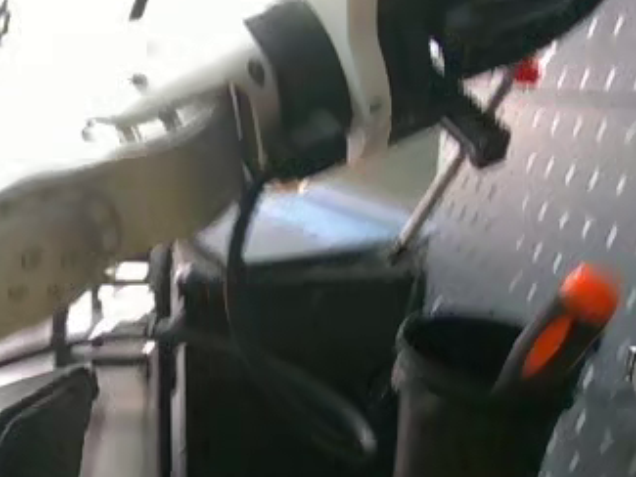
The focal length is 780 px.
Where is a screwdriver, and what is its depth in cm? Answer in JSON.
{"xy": [566, 329], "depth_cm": 30.1}
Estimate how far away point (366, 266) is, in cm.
78.5
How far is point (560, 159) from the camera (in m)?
0.431
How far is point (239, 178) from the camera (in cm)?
24.0
